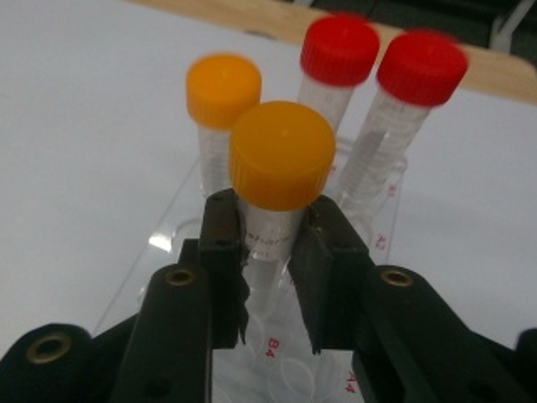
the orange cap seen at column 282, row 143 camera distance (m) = 0.06
